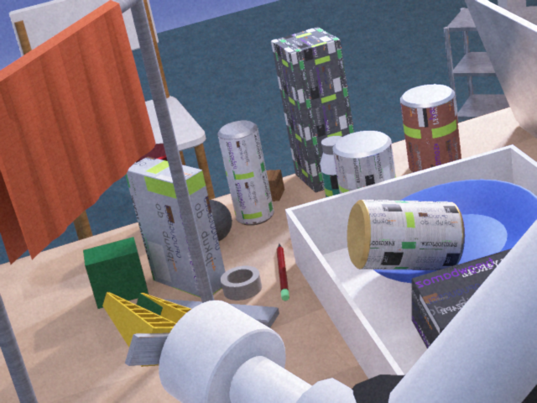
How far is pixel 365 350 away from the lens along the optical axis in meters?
1.02

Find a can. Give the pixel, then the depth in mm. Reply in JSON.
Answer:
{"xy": [430, 127], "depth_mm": 1378}

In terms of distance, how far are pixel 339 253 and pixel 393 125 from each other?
2.75 metres

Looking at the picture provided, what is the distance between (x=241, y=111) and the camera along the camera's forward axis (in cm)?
438.8

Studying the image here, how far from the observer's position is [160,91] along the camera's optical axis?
3.501 ft

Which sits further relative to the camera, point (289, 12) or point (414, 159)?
point (289, 12)

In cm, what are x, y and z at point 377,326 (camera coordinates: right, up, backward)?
(11.9, -13.5, -111.7)

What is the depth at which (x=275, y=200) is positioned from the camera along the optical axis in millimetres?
1435

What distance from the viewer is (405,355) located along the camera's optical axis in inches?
41.79

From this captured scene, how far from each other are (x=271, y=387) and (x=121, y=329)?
145mm

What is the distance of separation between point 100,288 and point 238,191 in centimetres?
23.1

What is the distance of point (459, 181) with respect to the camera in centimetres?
123.9

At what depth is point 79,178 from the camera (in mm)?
927

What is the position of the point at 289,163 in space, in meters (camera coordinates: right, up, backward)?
(0.076, 0.142, -3.829)

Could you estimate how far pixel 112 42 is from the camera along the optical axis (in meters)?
0.98

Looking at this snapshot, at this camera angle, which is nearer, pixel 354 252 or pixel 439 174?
pixel 354 252

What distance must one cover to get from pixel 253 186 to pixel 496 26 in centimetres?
38.1

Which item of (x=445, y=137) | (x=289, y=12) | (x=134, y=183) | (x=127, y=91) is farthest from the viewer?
(x=289, y=12)
